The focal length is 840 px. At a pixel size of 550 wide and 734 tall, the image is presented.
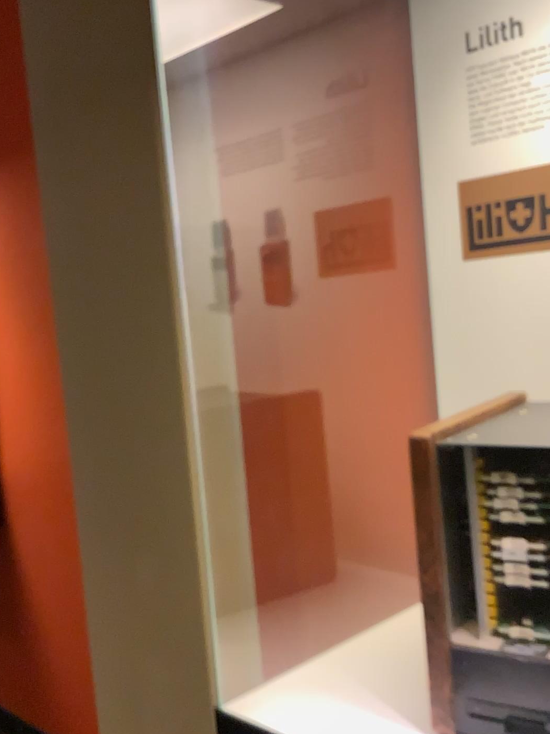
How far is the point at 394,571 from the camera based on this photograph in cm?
170

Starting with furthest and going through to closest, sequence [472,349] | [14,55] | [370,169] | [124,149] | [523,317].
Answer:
[14,55] > [124,149] > [370,169] > [472,349] > [523,317]

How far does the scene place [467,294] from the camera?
58.0 inches

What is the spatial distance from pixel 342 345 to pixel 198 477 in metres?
0.41

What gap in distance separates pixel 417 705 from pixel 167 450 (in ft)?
3.33

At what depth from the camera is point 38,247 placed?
2569 millimetres

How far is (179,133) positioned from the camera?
6.50 feet

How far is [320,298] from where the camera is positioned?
173cm

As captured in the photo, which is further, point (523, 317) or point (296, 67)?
point (296, 67)

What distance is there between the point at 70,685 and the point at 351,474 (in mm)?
1476

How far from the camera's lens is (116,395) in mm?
2117

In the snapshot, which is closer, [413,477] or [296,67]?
[413,477]

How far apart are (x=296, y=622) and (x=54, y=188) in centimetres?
126

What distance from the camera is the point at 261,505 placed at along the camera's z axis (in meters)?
2.00

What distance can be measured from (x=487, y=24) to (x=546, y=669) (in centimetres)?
100

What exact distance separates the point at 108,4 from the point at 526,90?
1.08 meters

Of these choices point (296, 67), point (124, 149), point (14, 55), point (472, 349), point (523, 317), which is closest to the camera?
point (523, 317)

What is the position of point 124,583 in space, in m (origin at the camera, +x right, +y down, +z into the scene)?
(-0.39, 0.56, 2.19)

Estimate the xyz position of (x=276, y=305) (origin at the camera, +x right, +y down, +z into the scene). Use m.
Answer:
(0.00, -0.08, 1.04)

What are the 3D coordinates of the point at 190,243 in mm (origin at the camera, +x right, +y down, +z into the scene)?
(-195, -286, 1955)

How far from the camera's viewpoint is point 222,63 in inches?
75.6

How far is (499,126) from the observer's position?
1.39 meters

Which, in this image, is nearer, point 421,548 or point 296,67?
point 421,548
